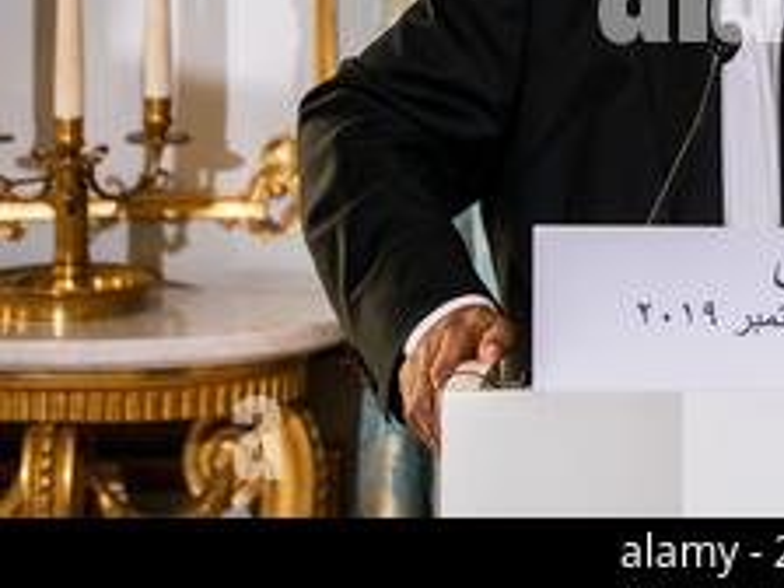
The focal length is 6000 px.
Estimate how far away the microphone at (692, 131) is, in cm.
570.3
